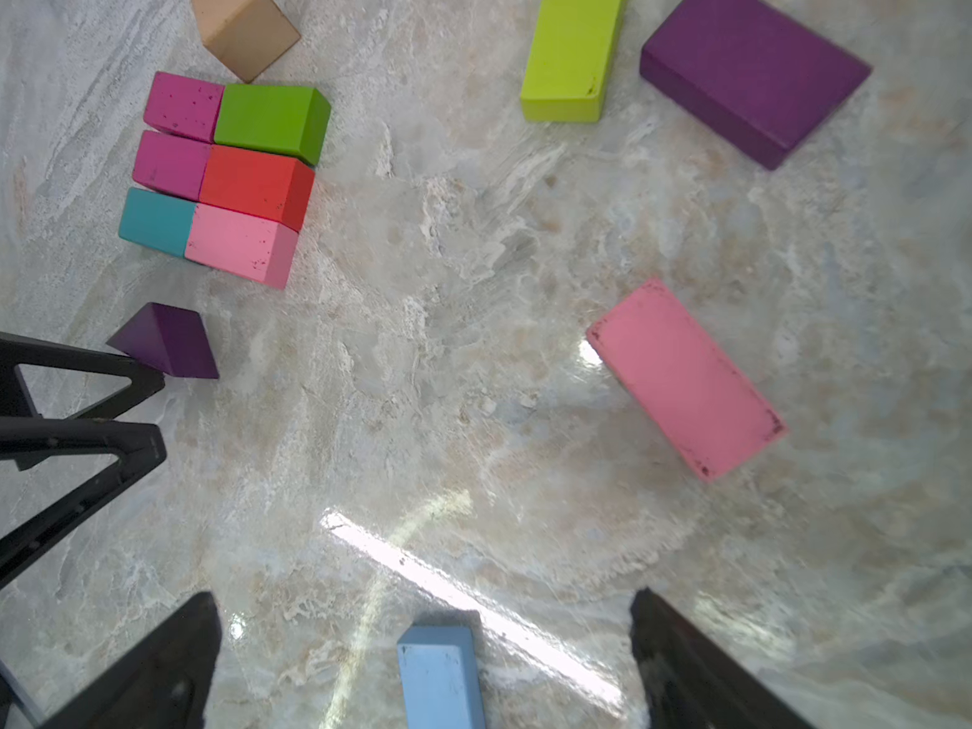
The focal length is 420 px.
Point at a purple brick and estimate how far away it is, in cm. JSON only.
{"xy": [163, 336], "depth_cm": 21.8}
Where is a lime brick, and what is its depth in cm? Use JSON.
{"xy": [272, 118], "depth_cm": 20.9}
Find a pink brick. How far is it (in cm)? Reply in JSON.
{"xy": [705, 404], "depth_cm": 13.6}
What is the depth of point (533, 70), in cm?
16.2
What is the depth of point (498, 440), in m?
0.17
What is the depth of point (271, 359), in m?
0.22
